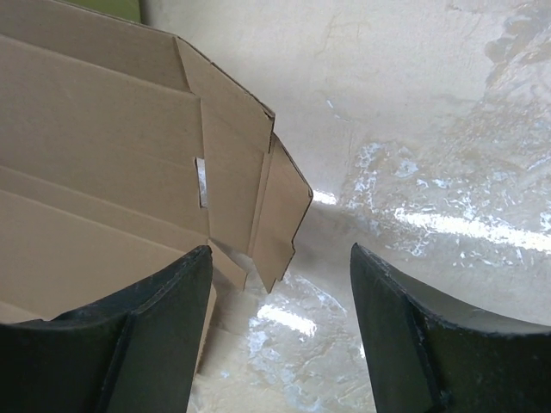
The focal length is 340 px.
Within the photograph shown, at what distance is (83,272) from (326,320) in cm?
20.9

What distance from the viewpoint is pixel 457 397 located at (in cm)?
6.2

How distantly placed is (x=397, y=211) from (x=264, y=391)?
0.182 metres

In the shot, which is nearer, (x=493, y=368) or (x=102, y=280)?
(x=493, y=368)

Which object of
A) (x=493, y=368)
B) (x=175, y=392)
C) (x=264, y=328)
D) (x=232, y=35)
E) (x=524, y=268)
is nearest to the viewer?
(x=493, y=368)

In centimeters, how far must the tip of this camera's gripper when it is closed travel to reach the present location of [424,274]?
14.1

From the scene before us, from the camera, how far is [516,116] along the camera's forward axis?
23.2 centimetres

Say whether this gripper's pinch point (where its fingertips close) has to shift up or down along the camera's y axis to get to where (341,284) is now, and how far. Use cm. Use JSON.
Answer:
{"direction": "down", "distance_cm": 3.9}

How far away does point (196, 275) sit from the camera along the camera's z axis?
12.2cm

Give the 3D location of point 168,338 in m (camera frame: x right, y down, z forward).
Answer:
(-0.031, 0.035, 0.092)

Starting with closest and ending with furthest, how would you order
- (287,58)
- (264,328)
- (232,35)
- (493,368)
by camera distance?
(493,368) → (264,328) → (287,58) → (232,35)

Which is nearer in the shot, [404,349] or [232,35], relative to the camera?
[404,349]

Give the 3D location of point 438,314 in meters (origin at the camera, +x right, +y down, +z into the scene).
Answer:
(0.034, 0.022, 0.073)

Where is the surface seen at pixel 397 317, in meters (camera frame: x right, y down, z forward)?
(0.029, 0.027, 0.086)

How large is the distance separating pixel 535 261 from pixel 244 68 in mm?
295

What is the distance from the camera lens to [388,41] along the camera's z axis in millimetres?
280

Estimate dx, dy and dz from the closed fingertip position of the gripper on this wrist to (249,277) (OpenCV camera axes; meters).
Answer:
(-0.028, 0.041, 0.153)

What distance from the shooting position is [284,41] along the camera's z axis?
12.79 inches

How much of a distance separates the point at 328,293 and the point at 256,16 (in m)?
0.283

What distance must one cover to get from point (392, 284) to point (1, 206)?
313 mm

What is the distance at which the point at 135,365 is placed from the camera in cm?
7.2

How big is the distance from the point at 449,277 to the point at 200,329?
0.183m

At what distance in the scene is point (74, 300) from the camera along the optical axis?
0.301 m

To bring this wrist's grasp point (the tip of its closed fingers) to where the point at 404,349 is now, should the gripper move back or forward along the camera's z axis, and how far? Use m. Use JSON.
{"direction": "back", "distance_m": 0.068}

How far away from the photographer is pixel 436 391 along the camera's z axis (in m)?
0.067

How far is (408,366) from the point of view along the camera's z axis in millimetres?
79

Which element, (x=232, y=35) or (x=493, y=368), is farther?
(x=232, y=35)
